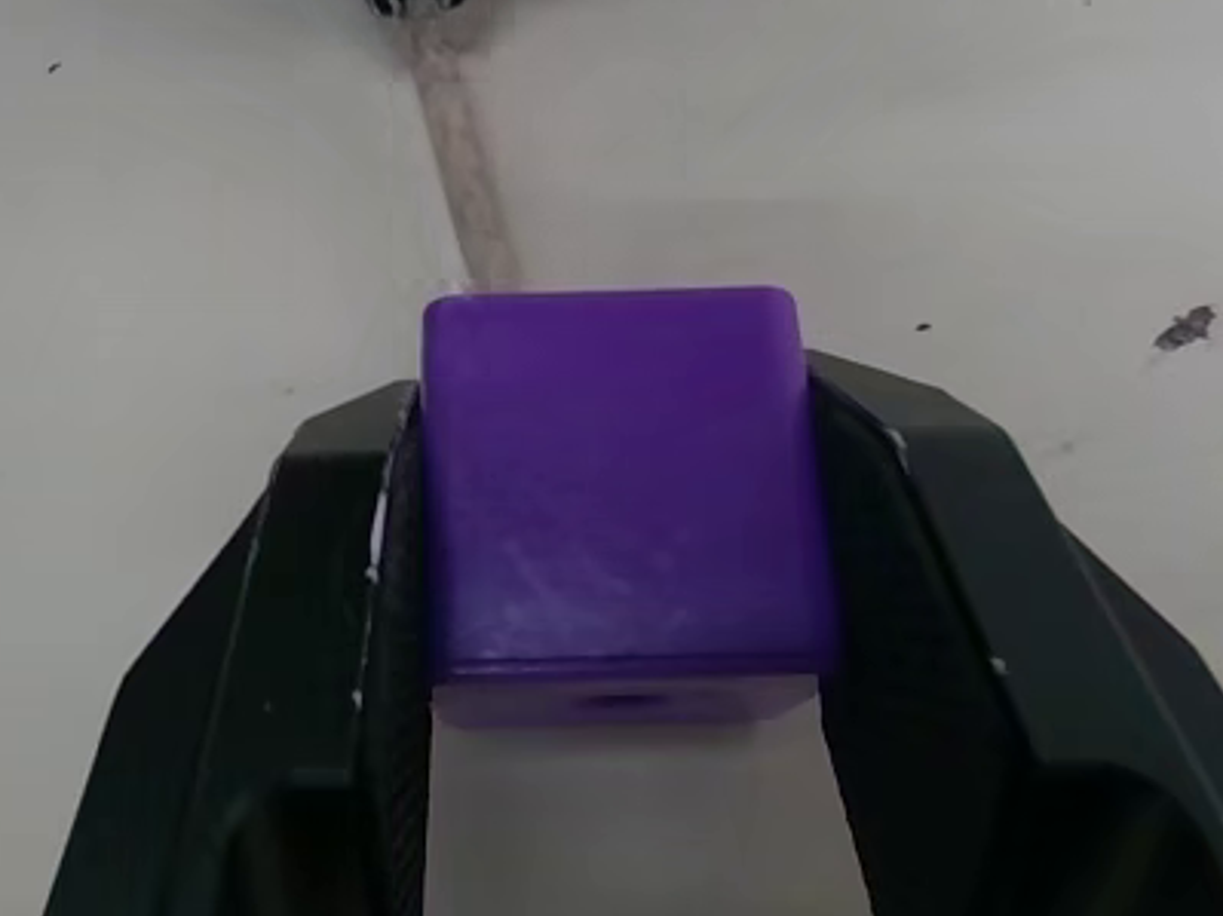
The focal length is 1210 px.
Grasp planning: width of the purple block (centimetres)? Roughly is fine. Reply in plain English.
Width-wise, the purple block comes in at 3 centimetres.
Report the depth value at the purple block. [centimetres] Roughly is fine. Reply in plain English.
Relative to the camera, the purple block sits at a depth of 8 centimetres.
